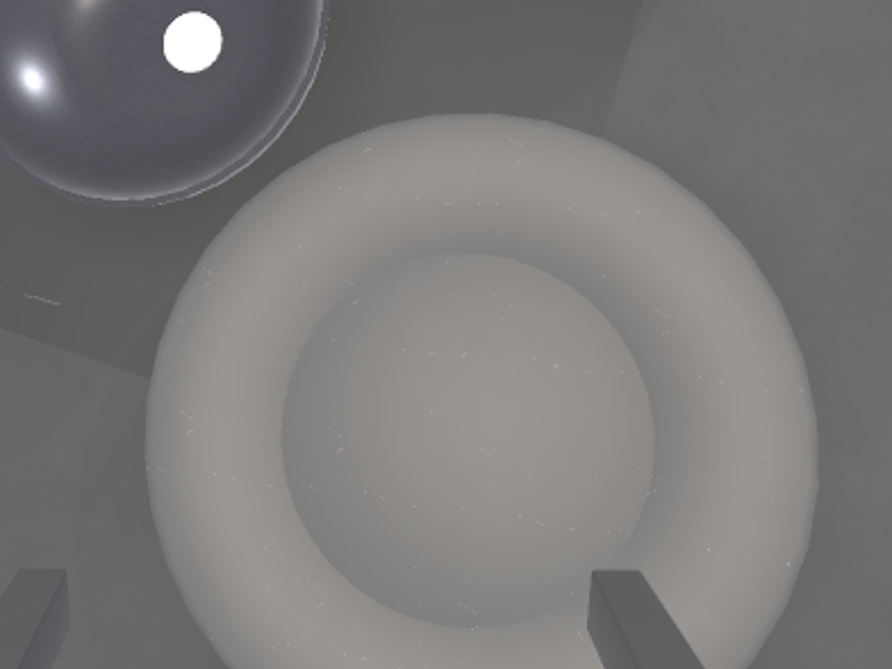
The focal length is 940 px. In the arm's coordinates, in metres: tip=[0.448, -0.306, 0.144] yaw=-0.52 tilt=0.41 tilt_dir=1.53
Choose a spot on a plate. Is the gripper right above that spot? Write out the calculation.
Plate: pixel (474, 442)
Spot straight below the gripper: (446, 467)
Error right in the image ~ 0.011 m
Error up in the image ~ 0.010 m
Image right, in the arm's axes = (cos(yaw), sin(yaw)) = (cos(-0.52), sin(-0.52)) = (0.868, -0.497)
Image up, in the arm's axes = (-sin(yaw), cos(yaw)) = (0.497, 0.868)
Move = error right * image right + error up * image up = 0.011 * (0.868, -0.497) + 0.010 * (0.497, 0.868) = (0.015, 0.003) m
New position = tip + move = (0.448, -0.306) + (0.015, 0.003) = (0.463, -0.303) m
Length of the move = sqrt(0.015**2 + 0.003**2) = 0.015 m
Lined up (within 0.02 m)? 0.015 < 0.02, so yes
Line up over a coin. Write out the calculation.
Coin: pixel (192, 42)
Spot straight below the gripper: (446, 467)
Error right in the image ~ -0.106 m
Error up in the image ~ 0.175 m
Image right, in the arm's axes = (cos(yaw), sin(yaw)) = (cos(-0.52), sin(-0.52)) = (0.868, -0.497)
Image up, in the arm's axes = (-sin(yaw), cos(yaw)) = (0.497, 0.868)
Move = error right * image right + error up * image up = -0.106 * (0.868, -0.497) + 0.175 * (0.497, 0.868) = (-0.005, 0.205) m
New position = tip + move = (0.448, -0.306) + (-0.005, 0.205) = (0.443, -0.101) m
Length of the move = sqrt((-0.005)**2 + 0.205**2) = 0.205 m
Lined up before the move (within 0.02 m)? 0.205 >= 0.02, so no
